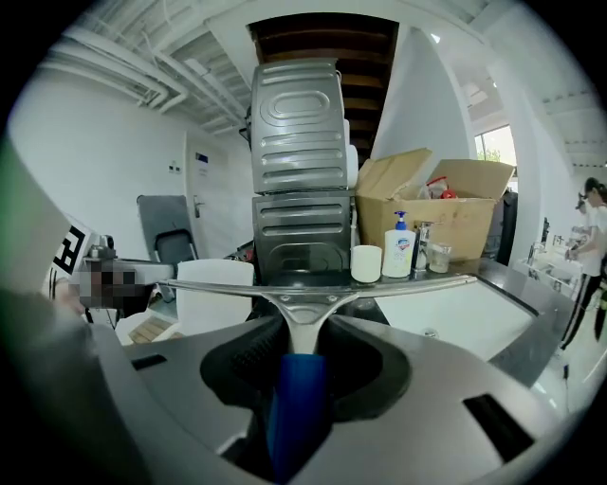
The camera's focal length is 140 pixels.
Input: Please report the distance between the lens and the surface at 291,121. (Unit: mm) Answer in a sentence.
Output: Along the camera's viewing axis, the surface at 291,121 is 592 millimetres out.
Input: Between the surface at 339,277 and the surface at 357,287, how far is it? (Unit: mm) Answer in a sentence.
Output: The Euclidean distance from the surface at 357,287 to the surface at 339,277 measures 82 millimetres.
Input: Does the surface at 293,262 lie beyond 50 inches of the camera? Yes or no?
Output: no
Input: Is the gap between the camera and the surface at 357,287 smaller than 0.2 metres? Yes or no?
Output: no
